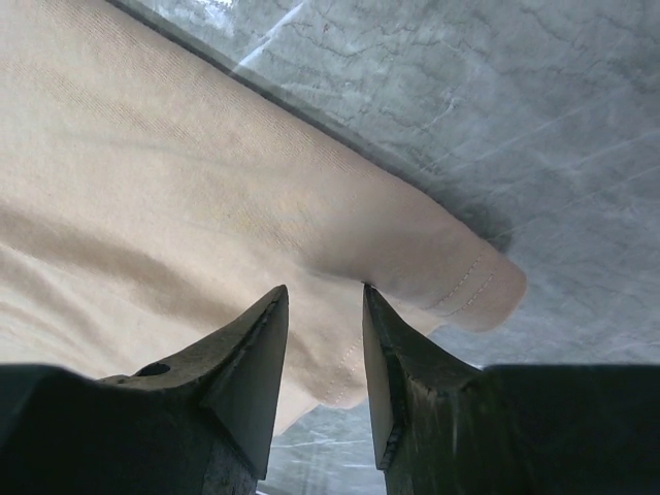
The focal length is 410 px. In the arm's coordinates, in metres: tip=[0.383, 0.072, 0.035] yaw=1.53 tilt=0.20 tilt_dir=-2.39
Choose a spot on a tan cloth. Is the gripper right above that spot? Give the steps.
Tan cloth: at (166, 196)
Where the gripper would land: (330, 269)
Gap right in the image ≈ -0.062 m
Gap up in the image ≈ 0.026 m
Image right, in the arm's axes = (cos(yaw), sin(yaw)) = (cos(1.53), sin(1.53)) = (0.041, 0.999)
Image up, in the arm's axes = (-sin(yaw), cos(yaw)) = (-0.999, 0.041)
Move = gap right · image right + gap up · image up = -0.062 · (0.041, 0.999) + 0.026 · (-0.999, 0.041) = (-0.029, -0.061) m
Goal = tip + move = (0.383, 0.072) + (-0.029, -0.061) = (0.354, 0.011) m
Length of the move = √((-0.029)² + (-0.061)²) = 0.068 m
Lined up (within 0.02 m)? 0.068 ≥ 0.02, so no
